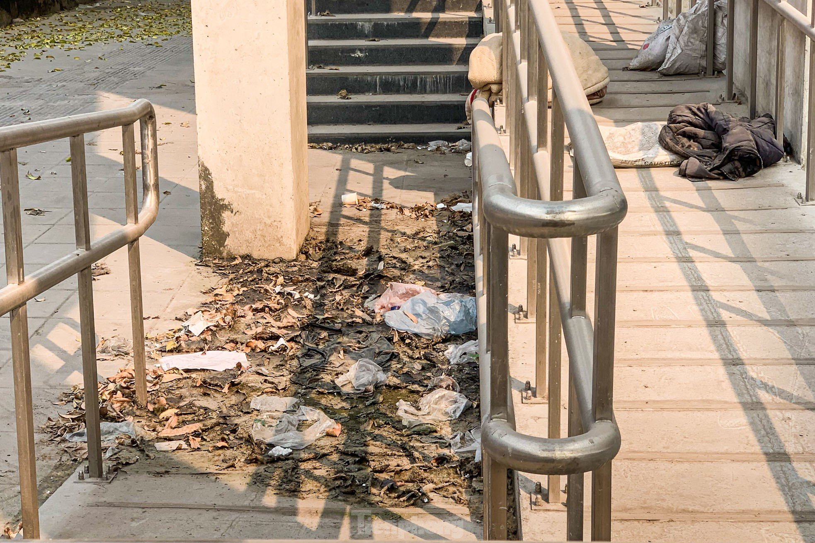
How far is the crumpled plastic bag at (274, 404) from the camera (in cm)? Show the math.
Opposite edges: (250, 404), (295, 408)
True size ≈ 19.7 cm
Size in the image = √((295 − 250)² + (408 − 404)²) = 45 px
Focal length ≈ 1860 px
Distance = focal length × true size ÷ size in the image = 1860 × 19.7 ÷ 45 = 814.3 cm
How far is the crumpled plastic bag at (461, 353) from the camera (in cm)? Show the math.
Opposite edges: (444, 355), (478, 347)
True size ≈ 17.2 cm
Size in the image = √((478 − 444)² + (355 − 347)²) = 35 px
Distance = focal length × true size ÷ size in the image = 1860 × 17.2 ÷ 35 = 914.1 cm
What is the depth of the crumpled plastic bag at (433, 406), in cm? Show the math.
Opposite edges: (397, 415), (471, 401)
True size ≈ 32.2 cm
Size in the image = √((471 − 397)² + (415 − 401)²) = 75 px
Distance = focal length × true size ÷ size in the image = 1860 × 32.2 ÷ 75 = 798.6 cm
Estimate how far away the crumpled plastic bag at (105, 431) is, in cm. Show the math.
Opposite edges: (64, 436), (135, 432)
True size ≈ 28.4 cm
Size in the image = √((135 − 64)² + (436 − 432)²) = 71 px
Distance = focal length × true size ÷ size in the image = 1860 × 28.4 ÷ 71 = 744.0 cm
